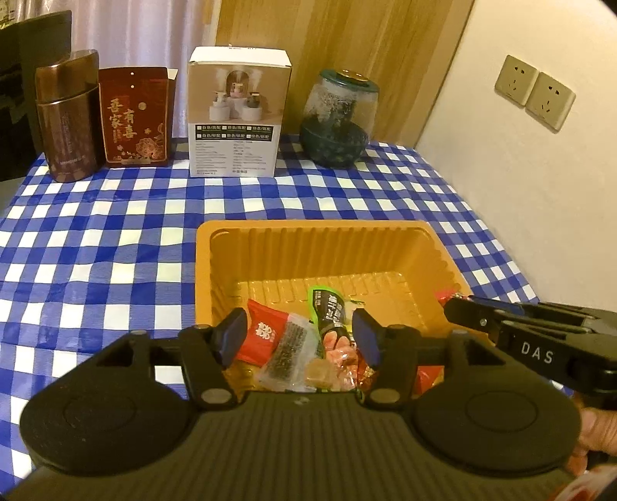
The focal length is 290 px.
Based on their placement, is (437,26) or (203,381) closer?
(203,381)

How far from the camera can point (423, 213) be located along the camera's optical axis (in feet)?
1.54

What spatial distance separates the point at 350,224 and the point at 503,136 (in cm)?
40.9

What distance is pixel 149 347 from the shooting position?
7.8 centimetres

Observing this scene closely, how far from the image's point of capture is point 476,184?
513 mm

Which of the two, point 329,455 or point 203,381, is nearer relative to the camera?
point 329,455

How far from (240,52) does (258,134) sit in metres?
0.12

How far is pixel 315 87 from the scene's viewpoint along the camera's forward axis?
422 mm

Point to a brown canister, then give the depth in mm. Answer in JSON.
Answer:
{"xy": [68, 120], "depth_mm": 277}

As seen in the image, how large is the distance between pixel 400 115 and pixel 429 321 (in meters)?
0.49

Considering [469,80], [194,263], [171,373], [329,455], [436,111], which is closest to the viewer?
[329,455]

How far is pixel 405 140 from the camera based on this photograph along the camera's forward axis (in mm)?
645

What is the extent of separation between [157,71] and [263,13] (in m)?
0.20

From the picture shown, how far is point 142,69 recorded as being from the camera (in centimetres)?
28.6

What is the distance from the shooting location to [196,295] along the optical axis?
209 millimetres

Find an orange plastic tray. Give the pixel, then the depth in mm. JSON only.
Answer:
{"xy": [320, 243], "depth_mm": 301}

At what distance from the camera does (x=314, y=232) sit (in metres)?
0.29

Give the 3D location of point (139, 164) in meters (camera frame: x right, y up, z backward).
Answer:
(-0.257, 0.125, -0.393)

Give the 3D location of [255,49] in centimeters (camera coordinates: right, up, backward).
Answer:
(-6.5, 27.9, -34.2)

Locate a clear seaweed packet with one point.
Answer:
(285, 351)

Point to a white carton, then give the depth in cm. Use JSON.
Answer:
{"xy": [237, 112], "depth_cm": 35.0}

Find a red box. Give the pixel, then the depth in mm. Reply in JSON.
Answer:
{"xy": [135, 116], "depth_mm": 334}

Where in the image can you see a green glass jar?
(339, 120)
